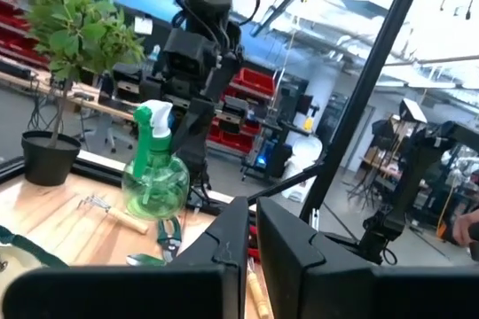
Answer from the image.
Which vertical edge of the frame is not the closest one to the green spray bottle @ [155, 174], right or left? Answer: right
Would nudging the camera rightward bring the green spray bottle @ [155, 174] closer to the middle of the view? Answer: no
